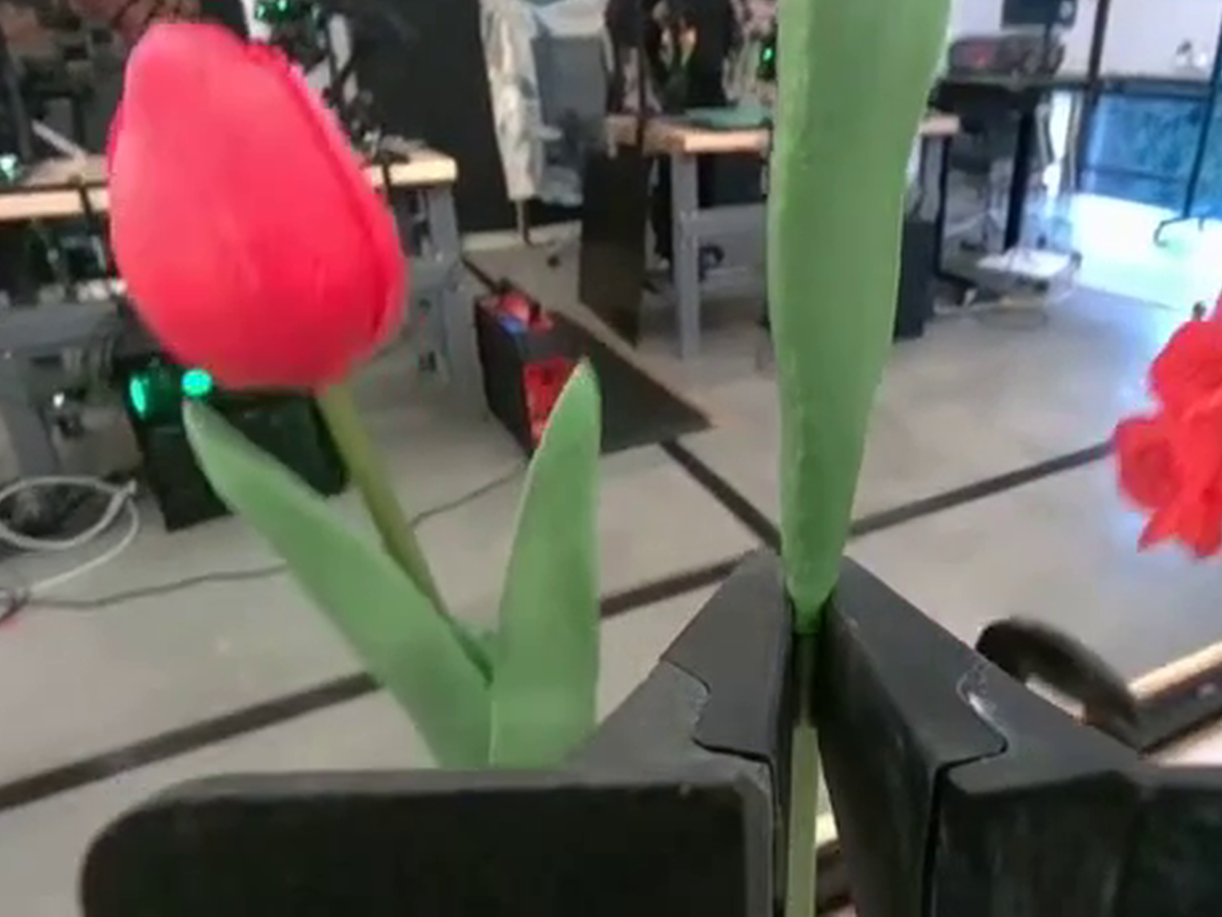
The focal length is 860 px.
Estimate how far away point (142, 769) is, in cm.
151.2
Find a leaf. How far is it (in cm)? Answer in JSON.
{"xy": [402, 639], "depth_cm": 12.4}
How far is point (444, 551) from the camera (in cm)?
213.2
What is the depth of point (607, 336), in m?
3.509
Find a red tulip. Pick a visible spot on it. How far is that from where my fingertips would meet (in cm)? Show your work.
Where the fingertips would meet: at (800, 597), depth ≈ 11.0 cm
Red tulip: at (261, 261), depth ≈ 10.5 cm
Ahead = object depth − fingertip depth = 10.5 − 11.0 = -0.5 cm
Right of the fingertips ≈ -6.6 cm
Down from the fingertips ≈ -4.2 cm
Total distance = √(ahead² + right² + down²) = √((-0.5)² + (-6.6)² + (-4.2)²) = 7.8 cm
